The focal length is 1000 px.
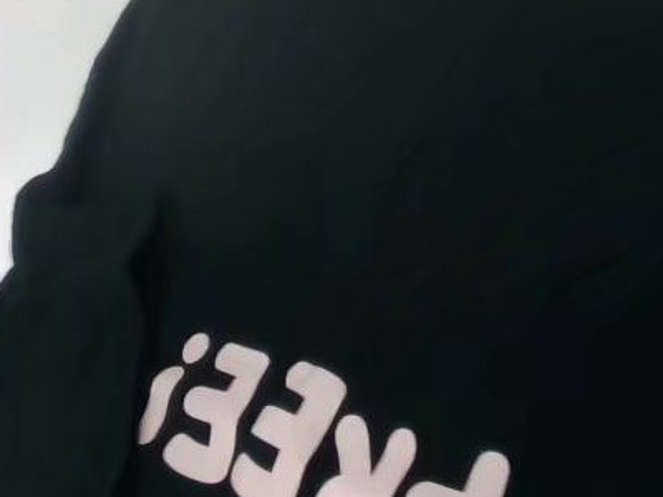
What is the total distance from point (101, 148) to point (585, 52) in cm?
27.0

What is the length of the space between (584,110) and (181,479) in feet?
0.67

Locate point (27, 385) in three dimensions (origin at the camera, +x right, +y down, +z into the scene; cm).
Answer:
(-13.8, 6.2, 47.1)

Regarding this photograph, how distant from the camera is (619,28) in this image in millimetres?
362

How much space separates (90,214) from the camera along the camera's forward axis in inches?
19.91

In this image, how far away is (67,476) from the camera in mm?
428

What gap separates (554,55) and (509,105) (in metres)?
0.03

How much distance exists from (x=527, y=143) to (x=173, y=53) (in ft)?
0.79

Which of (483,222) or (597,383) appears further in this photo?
(483,222)

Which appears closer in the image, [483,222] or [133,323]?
[483,222]

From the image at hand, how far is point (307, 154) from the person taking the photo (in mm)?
435

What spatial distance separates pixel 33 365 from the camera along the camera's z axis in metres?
0.47

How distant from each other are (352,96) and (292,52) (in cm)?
5.5

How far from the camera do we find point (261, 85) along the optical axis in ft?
1.56

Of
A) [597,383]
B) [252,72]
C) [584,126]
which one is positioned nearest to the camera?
[597,383]

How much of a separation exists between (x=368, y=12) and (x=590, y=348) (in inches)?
8.28

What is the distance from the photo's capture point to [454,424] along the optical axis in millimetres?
327

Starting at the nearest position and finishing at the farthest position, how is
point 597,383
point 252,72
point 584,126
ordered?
point 597,383, point 584,126, point 252,72

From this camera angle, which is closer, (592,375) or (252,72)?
(592,375)

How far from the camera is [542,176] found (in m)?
0.35

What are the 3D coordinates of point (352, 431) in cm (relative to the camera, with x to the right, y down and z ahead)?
(0.7, 6.3, 35.1)

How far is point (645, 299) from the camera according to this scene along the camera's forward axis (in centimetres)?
30.6

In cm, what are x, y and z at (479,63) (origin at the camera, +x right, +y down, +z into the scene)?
(5.9, -7.4, 39.6)
